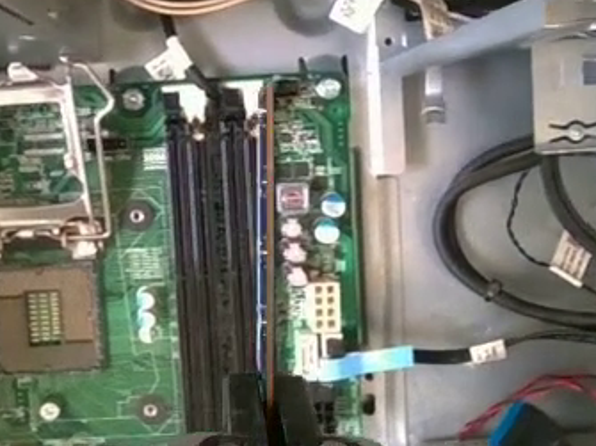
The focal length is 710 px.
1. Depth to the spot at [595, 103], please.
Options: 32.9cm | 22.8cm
22.8cm
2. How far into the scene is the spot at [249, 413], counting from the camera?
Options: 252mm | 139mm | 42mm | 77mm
139mm
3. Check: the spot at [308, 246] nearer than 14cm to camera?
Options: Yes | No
No
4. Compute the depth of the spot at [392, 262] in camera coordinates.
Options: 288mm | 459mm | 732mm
288mm
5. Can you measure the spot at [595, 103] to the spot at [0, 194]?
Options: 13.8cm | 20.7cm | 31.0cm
20.7cm
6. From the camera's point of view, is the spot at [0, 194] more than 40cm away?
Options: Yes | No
No
